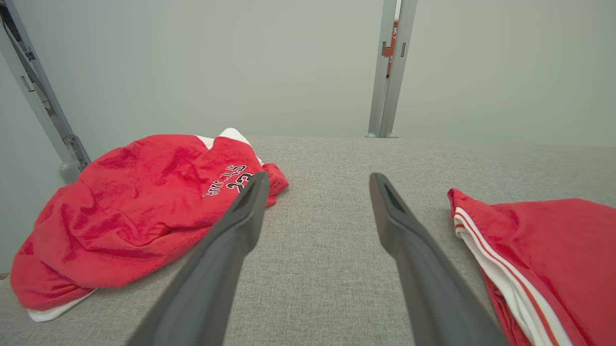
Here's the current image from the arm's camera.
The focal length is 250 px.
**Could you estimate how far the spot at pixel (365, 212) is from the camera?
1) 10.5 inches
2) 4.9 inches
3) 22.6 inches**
1

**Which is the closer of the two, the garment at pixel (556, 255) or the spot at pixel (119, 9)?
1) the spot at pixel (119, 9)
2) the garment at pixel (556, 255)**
2

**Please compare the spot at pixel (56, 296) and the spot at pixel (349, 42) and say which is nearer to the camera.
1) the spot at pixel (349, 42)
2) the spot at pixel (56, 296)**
2

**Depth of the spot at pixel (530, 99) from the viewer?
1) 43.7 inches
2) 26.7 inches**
2

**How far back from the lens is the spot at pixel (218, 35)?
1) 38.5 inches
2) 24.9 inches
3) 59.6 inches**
2

